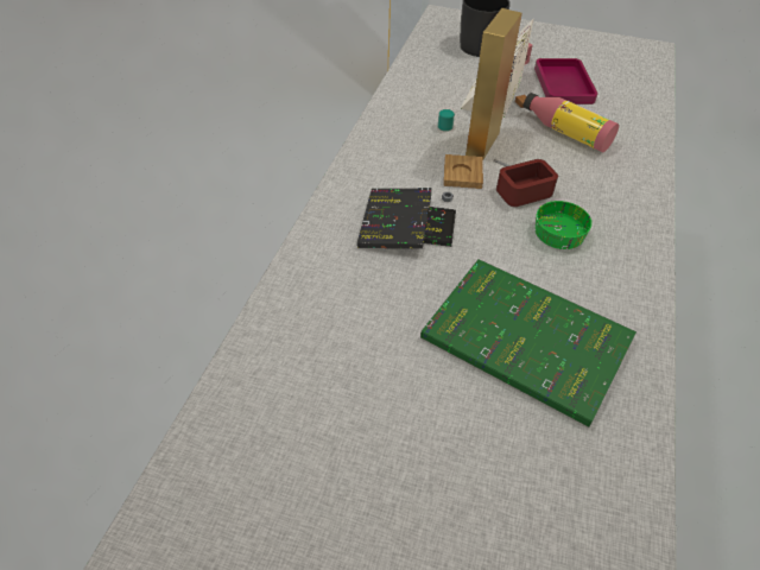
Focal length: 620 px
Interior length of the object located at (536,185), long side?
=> around 2.7 inches
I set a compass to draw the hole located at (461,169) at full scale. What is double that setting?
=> around 1.2 inches
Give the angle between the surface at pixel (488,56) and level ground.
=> around 90°
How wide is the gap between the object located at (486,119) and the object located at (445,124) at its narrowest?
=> around 1.9 inches
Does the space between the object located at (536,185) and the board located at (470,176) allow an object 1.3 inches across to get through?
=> no
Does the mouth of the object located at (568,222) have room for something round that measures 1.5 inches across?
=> yes
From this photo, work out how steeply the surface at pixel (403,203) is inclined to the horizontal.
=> around 9°
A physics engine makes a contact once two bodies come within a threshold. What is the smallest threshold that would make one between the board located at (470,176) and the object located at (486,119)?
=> around 0.3 inches
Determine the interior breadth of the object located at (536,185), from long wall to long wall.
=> around 1.6 inches
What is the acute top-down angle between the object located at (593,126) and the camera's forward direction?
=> around 48°
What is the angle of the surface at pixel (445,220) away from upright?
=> around 90°
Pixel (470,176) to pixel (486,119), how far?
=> around 3.7 inches
